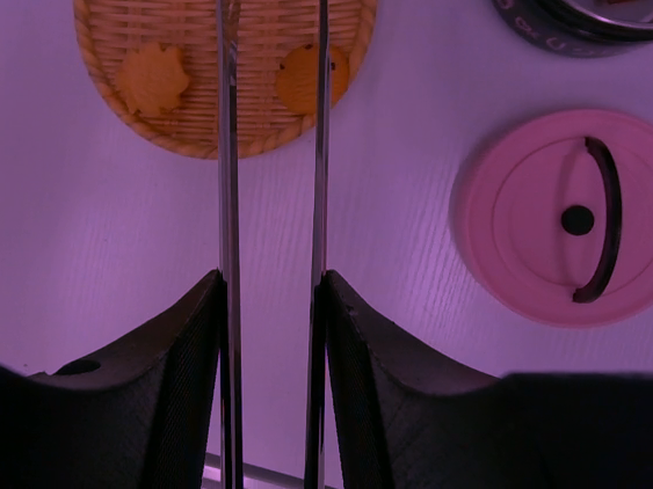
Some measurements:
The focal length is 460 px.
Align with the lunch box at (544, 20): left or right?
right
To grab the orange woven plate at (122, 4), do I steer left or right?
left
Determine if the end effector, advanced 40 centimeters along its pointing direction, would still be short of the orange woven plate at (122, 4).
Nope.
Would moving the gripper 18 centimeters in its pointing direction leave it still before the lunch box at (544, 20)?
Nope.
